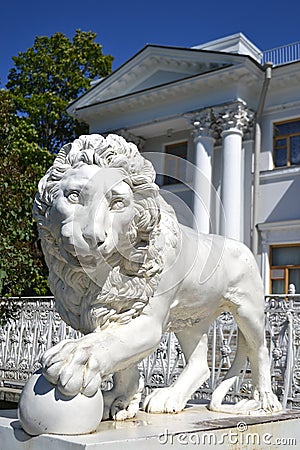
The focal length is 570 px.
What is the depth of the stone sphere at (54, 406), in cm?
231.4
